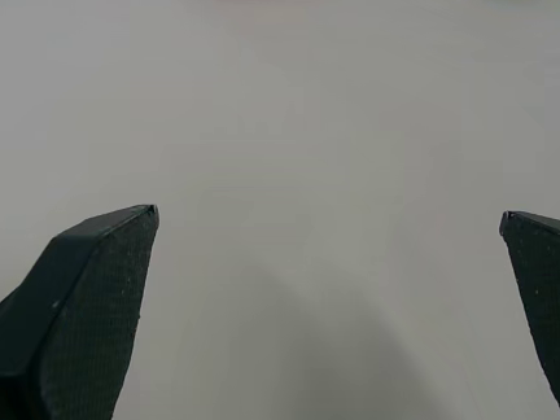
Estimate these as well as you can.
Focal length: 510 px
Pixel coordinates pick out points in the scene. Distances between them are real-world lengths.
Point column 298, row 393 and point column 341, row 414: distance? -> Roughly 1.2 centimeters in a straight line.
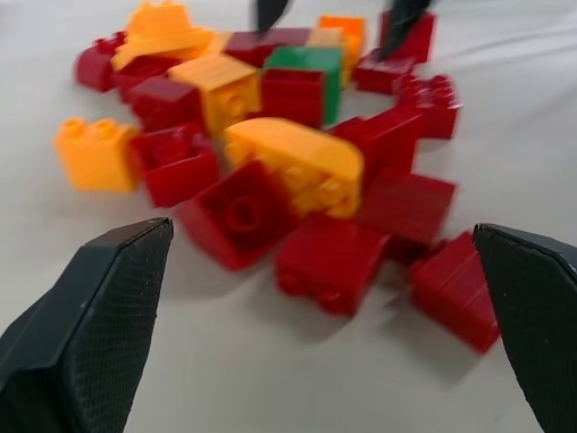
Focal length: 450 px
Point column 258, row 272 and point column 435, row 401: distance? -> Roughly 7.6 centimeters in a straight line.
